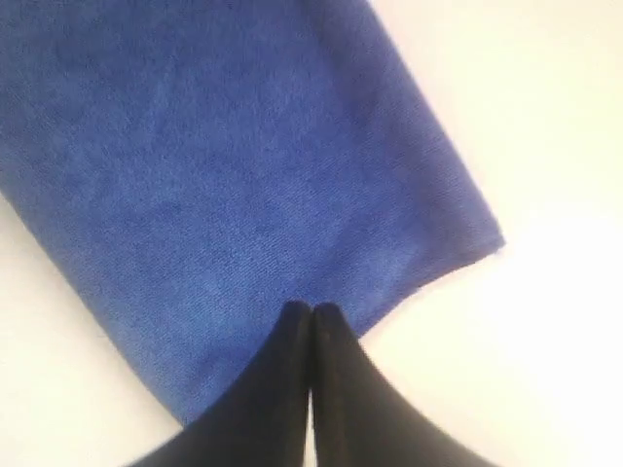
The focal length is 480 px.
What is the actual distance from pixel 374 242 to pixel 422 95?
65mm

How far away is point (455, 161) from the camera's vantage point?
200mm

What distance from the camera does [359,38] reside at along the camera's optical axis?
193mm

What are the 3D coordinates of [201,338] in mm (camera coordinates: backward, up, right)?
(-207, -53, -47)

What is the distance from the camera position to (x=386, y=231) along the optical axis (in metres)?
0.207

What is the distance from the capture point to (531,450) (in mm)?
234

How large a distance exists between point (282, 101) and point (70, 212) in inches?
3.84

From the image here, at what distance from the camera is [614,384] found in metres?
0.238

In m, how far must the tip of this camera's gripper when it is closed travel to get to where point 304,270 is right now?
0.087

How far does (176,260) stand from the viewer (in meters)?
0.203

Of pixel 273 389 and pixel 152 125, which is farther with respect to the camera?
pixel 152 125

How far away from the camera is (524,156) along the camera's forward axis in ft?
0.743

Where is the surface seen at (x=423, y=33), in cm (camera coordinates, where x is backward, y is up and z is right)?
(-21.8, 8.2, 5.1)

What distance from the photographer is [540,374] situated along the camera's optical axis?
0.233m

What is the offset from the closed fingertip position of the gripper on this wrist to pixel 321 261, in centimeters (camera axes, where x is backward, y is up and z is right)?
(-8.7, 1.2, 0.5)

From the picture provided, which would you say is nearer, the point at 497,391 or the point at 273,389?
the point at 273,389

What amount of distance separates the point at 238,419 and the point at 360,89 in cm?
15.7

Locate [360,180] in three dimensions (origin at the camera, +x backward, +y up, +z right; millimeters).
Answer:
(-205, 15, 22)

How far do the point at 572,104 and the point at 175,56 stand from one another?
0.595ft

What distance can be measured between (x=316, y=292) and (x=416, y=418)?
13.6cm

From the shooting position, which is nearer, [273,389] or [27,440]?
[273,389]

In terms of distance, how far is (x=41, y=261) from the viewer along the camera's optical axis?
0.674 feet

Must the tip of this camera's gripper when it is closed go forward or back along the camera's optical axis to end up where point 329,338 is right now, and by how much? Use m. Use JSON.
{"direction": "back", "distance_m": 0.024}

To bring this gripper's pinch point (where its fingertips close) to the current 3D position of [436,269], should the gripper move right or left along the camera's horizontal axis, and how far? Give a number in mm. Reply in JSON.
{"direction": "right", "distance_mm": 56}

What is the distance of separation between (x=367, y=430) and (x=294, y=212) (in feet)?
0.469
